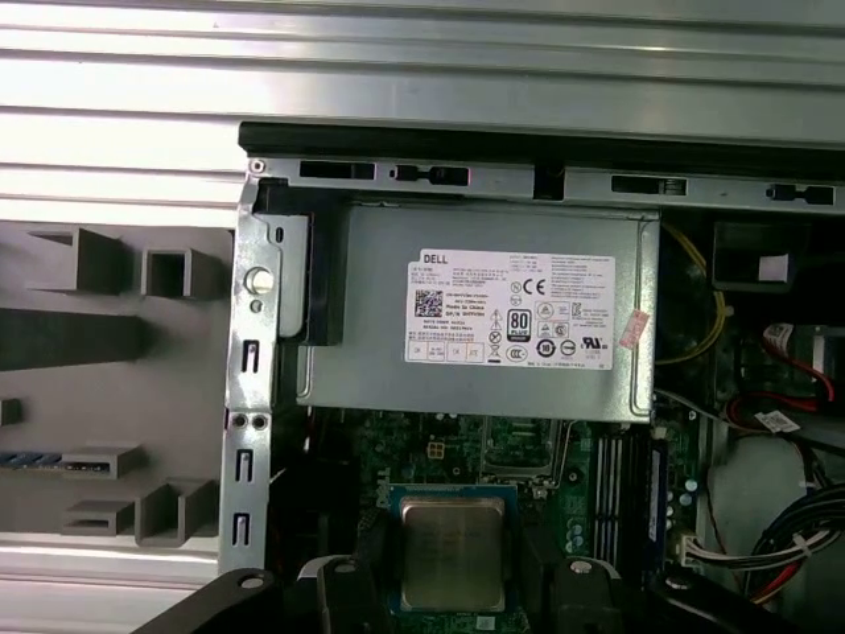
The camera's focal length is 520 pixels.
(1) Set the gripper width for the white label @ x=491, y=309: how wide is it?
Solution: The white label @ x=491, y=309 is roughly 0.042 m across.
